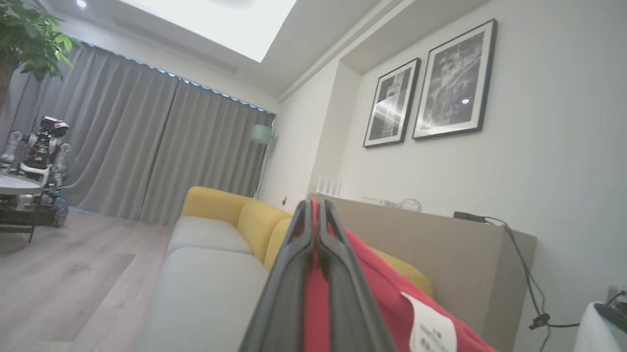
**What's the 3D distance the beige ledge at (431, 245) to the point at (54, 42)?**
Around 331.0cm.

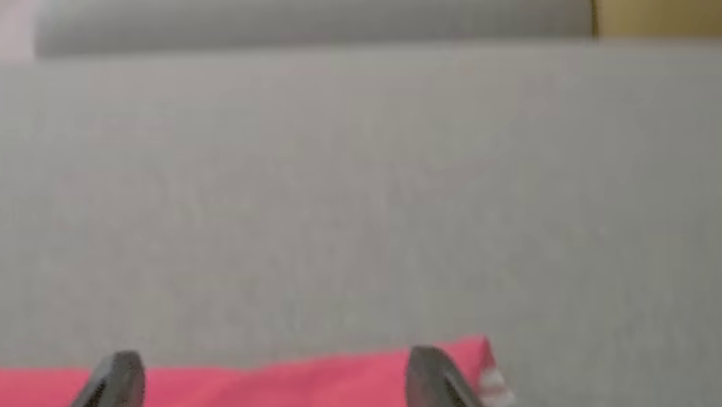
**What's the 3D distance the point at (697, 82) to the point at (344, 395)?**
Around 29.9cm.

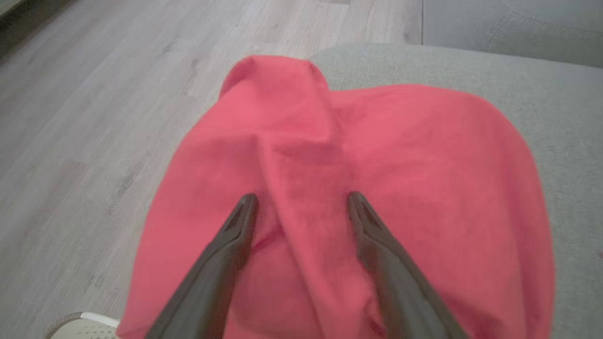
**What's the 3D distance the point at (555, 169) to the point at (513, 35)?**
Around 31.3cm.

